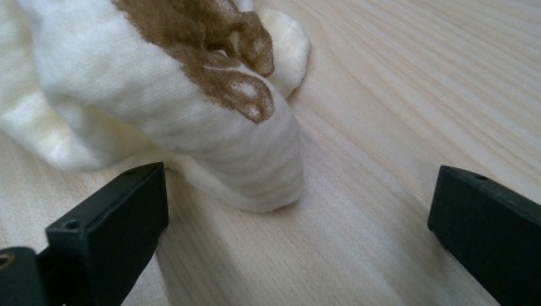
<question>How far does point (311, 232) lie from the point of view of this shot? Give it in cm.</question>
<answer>roughly 9.5 cm</answer>
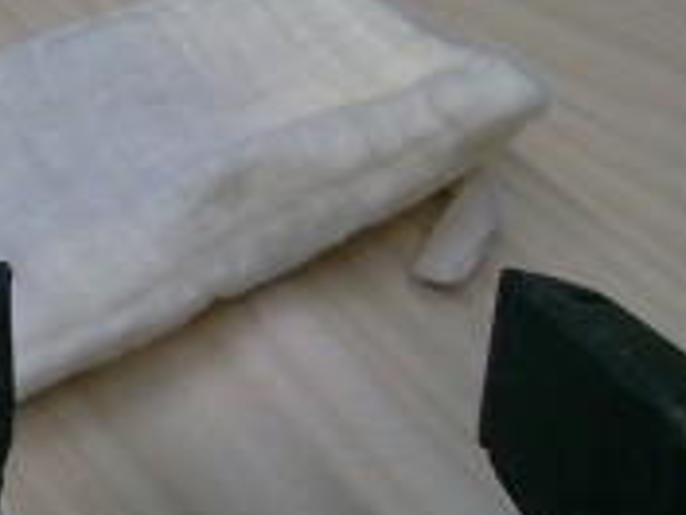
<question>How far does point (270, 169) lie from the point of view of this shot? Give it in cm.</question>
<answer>roughly 14.6 cm</answer>
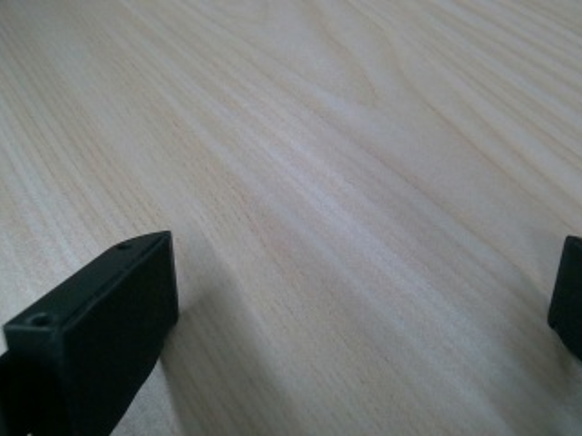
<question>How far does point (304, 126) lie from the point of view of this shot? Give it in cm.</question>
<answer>roughly 12.5 cm</answer>
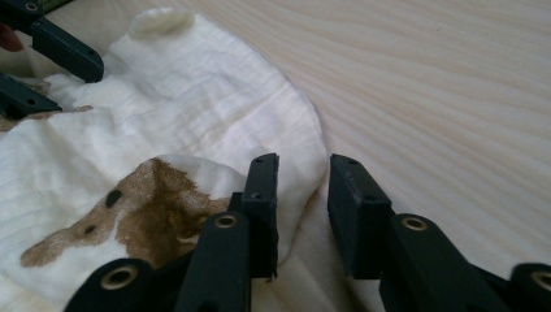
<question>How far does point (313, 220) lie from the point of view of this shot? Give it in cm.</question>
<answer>roughly 10.6 cm</answer>
